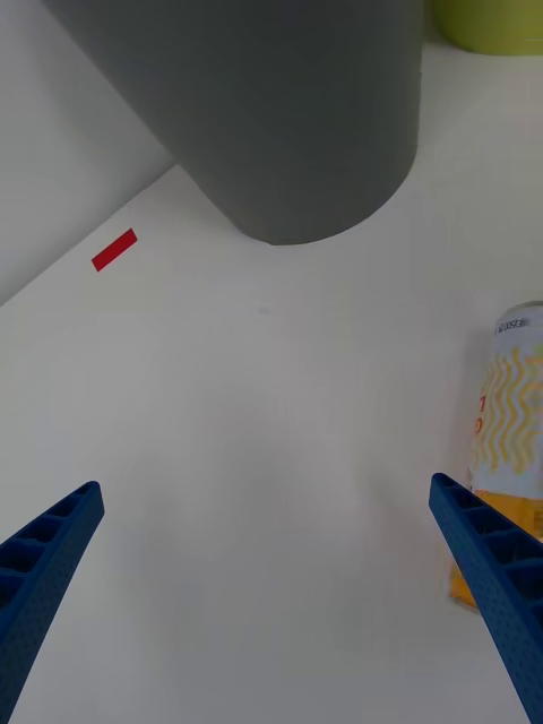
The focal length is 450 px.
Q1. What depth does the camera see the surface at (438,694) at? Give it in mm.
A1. 196

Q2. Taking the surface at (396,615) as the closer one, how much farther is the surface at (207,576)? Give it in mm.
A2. 40

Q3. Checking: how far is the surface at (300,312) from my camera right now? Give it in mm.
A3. 295

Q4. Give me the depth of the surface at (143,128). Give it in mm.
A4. 370

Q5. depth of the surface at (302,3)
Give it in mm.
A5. 174

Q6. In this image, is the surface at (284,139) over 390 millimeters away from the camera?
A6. no

